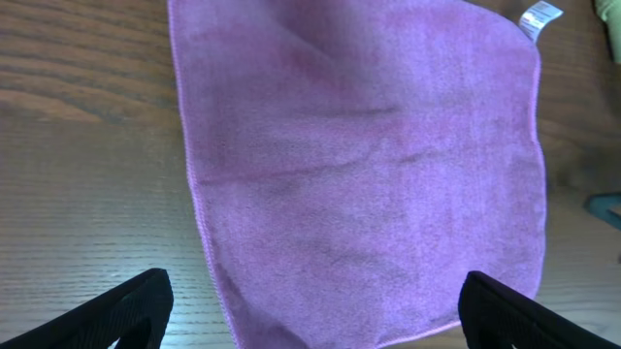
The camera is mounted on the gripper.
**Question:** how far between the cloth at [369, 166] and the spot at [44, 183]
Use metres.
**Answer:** Approximately 0.222 m.

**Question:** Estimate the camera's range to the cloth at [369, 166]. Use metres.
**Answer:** About 0.256 m from the camera.

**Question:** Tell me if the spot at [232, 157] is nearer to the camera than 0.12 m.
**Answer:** Nope.

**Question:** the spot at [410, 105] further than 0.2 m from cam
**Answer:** Yep.

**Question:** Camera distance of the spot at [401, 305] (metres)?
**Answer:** Approximately 0.260 m.

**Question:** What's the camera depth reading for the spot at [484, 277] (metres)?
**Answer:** About 0.086 m.

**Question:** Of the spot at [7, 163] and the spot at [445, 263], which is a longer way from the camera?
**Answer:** the spot at [445, 263]

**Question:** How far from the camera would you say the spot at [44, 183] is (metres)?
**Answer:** Depth: 0.193 m.

